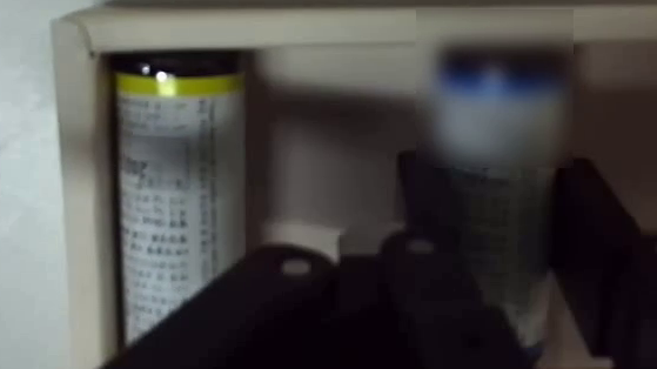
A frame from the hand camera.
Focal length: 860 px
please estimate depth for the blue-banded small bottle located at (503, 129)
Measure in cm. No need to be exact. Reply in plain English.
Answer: It's about 15 centimeters away.
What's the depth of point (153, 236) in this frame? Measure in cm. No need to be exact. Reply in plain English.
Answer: It's roughly 16 centimeters from the lens.
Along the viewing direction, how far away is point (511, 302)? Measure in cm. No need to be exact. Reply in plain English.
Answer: Point (511, 302) sits about 16 centimeters away.
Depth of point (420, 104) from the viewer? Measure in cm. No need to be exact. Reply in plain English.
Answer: Estimated at 18 centimeters.
